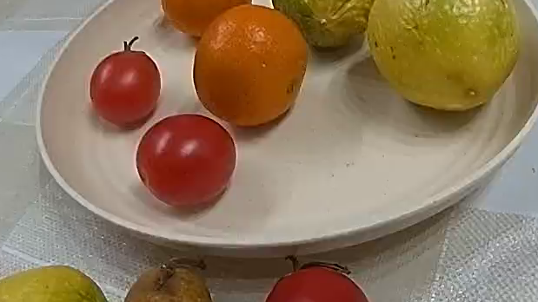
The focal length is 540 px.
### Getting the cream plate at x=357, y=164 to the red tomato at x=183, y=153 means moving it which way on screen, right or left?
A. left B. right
A

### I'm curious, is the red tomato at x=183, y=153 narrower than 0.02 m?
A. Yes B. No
B

